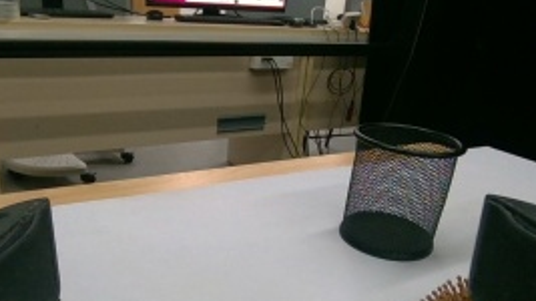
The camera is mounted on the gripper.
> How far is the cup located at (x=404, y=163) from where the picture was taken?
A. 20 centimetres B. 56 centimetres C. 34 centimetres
C
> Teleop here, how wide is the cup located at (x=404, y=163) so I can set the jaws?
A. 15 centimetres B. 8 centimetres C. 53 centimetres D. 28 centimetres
B
